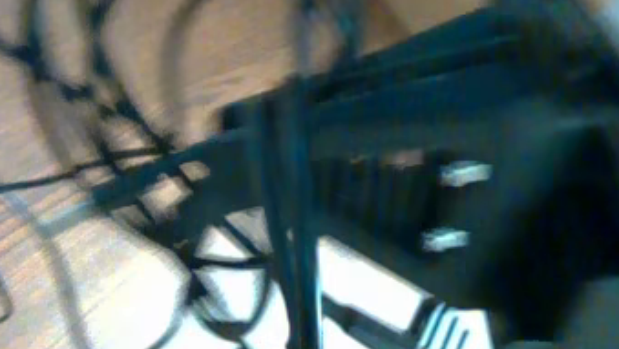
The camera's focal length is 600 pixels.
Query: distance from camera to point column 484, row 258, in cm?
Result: 14.0 cm
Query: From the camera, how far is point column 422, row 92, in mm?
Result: 132 mm
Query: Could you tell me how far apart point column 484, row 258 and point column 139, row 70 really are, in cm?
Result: 45.5 cm
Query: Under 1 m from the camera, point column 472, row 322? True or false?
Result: true
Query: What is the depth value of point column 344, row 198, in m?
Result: 0.150 m
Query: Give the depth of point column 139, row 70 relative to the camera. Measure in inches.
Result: 21.1 in
